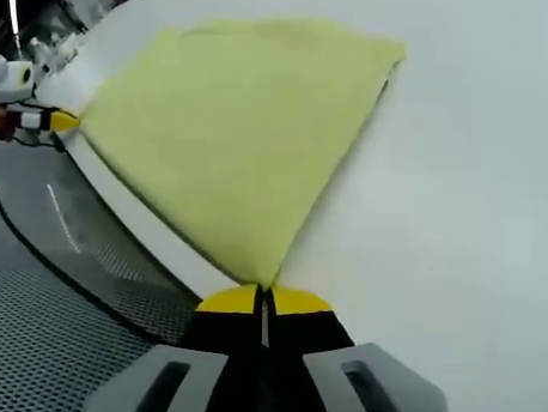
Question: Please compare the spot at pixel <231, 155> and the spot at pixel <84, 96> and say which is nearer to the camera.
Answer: spot at pixel <231, 155>

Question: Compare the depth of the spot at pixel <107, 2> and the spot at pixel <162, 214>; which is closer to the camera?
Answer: spot at pixel <162, 214>

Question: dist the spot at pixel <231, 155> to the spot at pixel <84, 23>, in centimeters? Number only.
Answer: 658.8

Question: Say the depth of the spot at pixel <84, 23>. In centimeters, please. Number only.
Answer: 332.1

